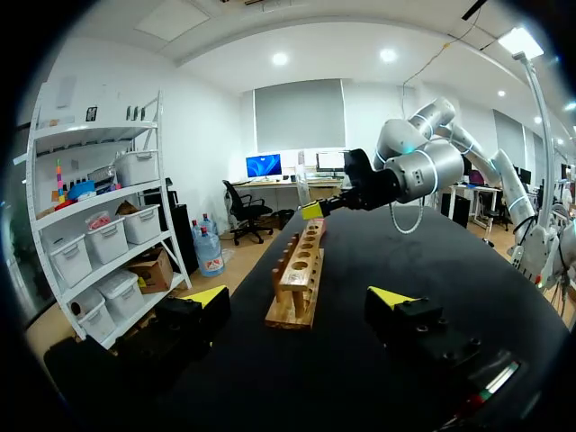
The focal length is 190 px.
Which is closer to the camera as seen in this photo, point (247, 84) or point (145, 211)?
point (145, 211)

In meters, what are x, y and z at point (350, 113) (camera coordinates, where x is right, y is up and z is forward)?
(0.834, 1.651, 2.540)

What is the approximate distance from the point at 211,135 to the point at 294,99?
1429 mm

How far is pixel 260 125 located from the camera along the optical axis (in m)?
2.92

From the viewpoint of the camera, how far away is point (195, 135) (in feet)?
6.62

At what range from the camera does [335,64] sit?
185.4 centimetres

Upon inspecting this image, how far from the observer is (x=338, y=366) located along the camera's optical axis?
17.1cm

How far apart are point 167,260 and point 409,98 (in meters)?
3.82

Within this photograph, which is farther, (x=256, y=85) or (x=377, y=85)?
(x=256, y=85)

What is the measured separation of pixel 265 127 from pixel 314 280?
3.11 metres

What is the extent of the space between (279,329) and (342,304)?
111 millimetres

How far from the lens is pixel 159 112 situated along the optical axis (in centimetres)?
102.7

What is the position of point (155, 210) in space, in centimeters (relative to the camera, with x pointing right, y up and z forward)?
(-105.0, 7.3, 111.9)

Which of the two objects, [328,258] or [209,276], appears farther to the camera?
[209,276]

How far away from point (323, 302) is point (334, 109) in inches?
117.63

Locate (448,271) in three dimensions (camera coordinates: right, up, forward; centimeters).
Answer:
(34.1, -11.6, 31.4)

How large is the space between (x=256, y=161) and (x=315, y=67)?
5.879 feet

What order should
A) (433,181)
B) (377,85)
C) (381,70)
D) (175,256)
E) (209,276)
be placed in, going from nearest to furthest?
1. (433,181)
2. (175,256)
3. (209,276)
4. (381,70)
5. (377,85)

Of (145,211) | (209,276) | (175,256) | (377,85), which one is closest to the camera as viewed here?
(145,211)

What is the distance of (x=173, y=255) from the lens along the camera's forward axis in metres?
1.42

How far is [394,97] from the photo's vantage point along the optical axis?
7.385ft

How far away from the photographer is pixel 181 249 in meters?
1.62

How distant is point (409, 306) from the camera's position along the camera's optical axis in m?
0.07
